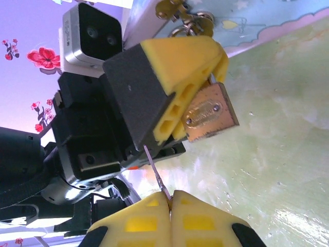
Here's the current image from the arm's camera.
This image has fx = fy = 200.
the brass padlock at pixel (210, 113) how wide
Give it in cm. Roughly is fine. Leave out the unit.

3

Let me know the depth of the brass padlock at pixel (210, 113). Give it in cm. Roughly is fine. Leave out the unit.

11

